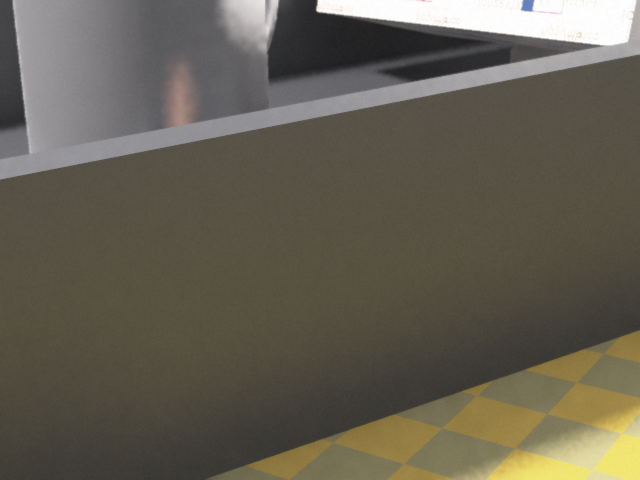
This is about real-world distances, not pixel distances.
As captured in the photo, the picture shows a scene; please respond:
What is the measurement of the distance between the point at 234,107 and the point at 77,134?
0.176ft

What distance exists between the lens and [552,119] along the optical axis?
0.979 feet

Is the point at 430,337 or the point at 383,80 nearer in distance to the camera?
the point at 430,337

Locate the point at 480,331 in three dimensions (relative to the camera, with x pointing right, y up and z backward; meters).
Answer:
(0.038, -0.022, -0.306)

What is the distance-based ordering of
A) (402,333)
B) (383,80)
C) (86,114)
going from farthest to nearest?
(383,80)
(86,114)
(402,333)

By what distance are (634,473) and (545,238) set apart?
63mm

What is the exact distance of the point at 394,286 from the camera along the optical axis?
0.943ft

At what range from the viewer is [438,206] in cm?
28.7

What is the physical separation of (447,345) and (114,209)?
95mm

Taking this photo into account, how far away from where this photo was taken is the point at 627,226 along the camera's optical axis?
323 mm

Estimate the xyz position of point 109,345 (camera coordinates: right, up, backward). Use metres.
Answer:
(-0.041, -0.021, -0.252)

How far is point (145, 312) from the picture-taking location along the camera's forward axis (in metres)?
0.254

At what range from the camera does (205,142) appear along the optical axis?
250mm

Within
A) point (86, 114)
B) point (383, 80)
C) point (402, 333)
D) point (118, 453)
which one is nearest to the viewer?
point (118, 453)

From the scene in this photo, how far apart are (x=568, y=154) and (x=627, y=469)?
0.249 ft

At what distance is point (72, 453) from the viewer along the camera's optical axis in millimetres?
255

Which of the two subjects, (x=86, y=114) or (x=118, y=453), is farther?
(x=86, y=114)

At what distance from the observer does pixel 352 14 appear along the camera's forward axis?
55.4 cm

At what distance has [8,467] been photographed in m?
0.248

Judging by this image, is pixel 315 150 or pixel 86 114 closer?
pixel 315 150

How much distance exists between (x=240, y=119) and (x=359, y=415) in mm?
76

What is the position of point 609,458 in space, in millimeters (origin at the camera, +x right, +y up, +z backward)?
(63, -48, -279)

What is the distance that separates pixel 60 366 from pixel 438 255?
91 mm
